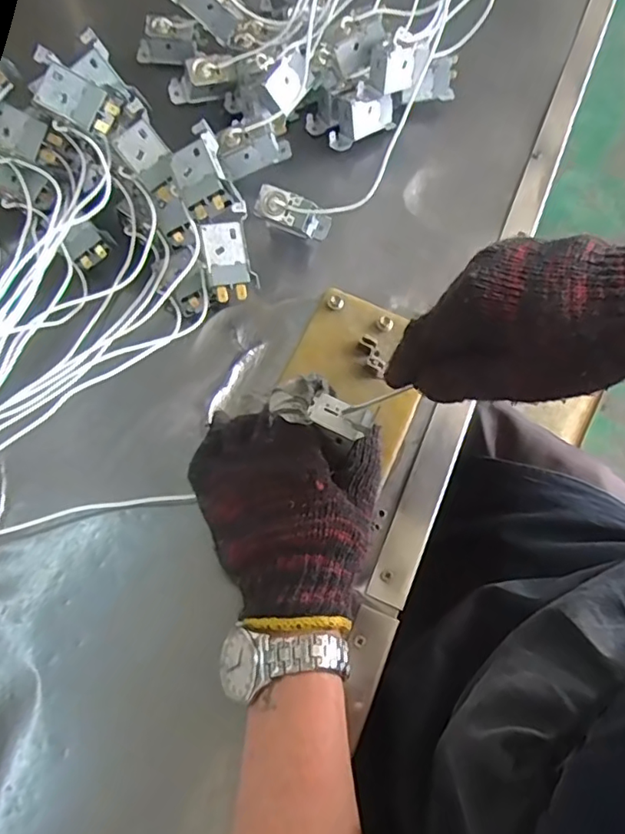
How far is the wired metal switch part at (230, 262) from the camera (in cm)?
41.8
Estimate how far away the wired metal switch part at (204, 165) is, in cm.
40.5
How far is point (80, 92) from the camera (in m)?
0.386
